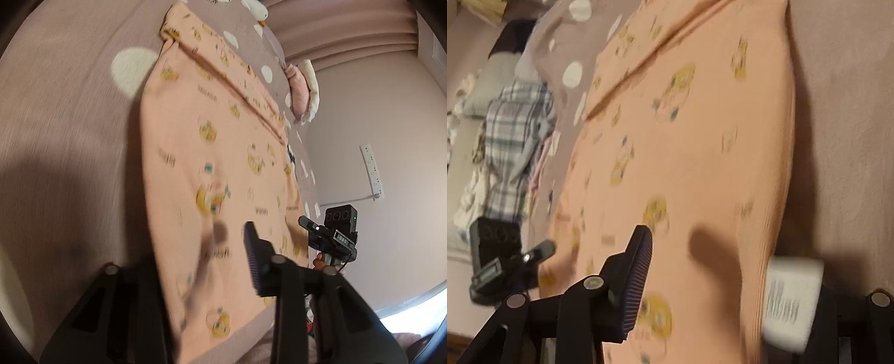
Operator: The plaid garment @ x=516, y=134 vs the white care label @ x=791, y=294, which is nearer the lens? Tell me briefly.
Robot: The white care label is nearer.
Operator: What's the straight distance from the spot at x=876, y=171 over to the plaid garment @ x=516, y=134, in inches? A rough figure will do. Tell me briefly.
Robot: I get 44 inches.
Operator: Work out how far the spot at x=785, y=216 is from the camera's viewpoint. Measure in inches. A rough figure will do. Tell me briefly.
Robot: Around 4 inches.
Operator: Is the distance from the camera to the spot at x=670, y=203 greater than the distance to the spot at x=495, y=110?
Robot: no
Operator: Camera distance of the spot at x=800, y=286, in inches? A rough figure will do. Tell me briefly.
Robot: 3 inches.
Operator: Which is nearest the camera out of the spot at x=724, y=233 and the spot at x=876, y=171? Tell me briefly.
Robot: Should be the spot at x=876, y=171.
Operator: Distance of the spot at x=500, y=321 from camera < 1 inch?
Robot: no
